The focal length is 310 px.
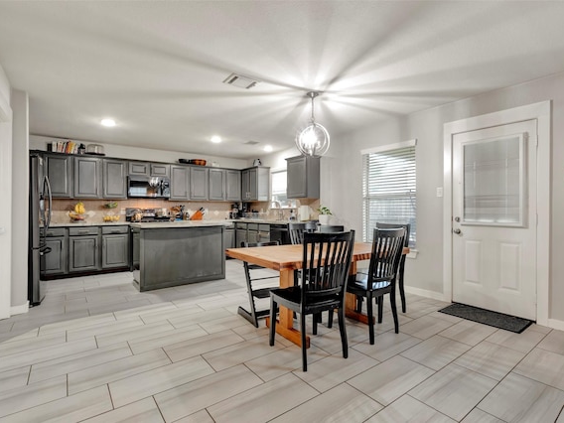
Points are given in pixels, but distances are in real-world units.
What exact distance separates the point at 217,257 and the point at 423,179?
3276mm

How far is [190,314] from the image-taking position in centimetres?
350

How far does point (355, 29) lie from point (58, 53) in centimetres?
249

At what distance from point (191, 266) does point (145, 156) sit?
3184 mm

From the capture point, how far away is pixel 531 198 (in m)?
3.14

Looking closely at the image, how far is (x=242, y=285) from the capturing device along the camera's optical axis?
15.6 ft

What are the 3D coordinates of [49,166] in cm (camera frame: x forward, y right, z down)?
(558, -402, -78)

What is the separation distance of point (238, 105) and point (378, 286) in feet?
8.99

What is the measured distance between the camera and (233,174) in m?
7.75

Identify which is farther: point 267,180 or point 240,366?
point 267,180

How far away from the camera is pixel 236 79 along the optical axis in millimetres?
3196

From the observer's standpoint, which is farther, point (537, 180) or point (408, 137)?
point (408, 137)

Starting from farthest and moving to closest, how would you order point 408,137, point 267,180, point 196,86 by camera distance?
point 267,180 → point 408,137 → point 196,86

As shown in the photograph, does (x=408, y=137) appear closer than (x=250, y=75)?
No

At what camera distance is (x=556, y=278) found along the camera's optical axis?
298 centimetres

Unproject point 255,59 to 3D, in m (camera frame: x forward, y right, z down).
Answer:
(2.77, -0.23, -1.34)

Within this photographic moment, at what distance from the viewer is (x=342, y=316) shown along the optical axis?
241 cm

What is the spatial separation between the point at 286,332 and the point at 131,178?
4.97 m

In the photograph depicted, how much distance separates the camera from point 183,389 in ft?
6.72

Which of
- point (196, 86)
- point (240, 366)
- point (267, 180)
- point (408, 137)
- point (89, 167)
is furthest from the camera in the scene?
point (267, 180)

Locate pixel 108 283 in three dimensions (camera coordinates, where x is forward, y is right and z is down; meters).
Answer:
(5.02, -2.71, 1.13)

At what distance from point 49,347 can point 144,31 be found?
2.67m

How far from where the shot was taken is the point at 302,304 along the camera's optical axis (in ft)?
7.55
